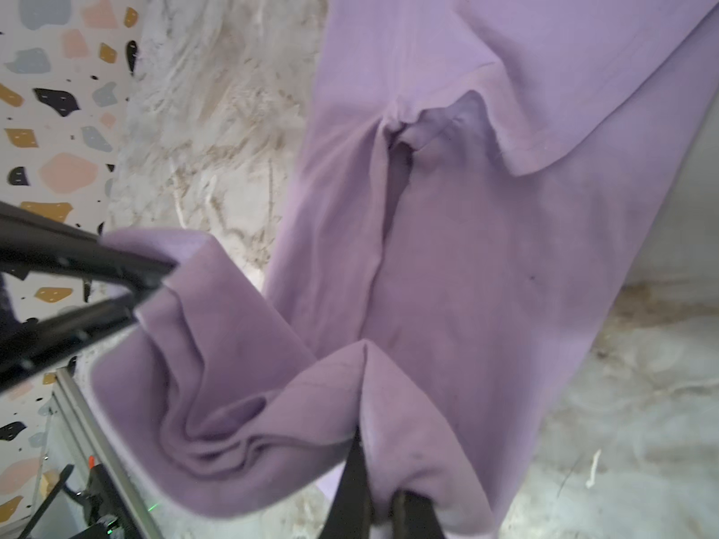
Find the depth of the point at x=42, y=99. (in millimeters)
441 mm
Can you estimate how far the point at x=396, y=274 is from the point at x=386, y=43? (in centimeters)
15.0 cm
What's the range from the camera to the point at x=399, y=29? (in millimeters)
201 mm
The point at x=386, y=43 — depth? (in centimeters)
20.7 cm
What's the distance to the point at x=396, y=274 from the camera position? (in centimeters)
19.6 cm
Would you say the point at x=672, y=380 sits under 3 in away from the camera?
no
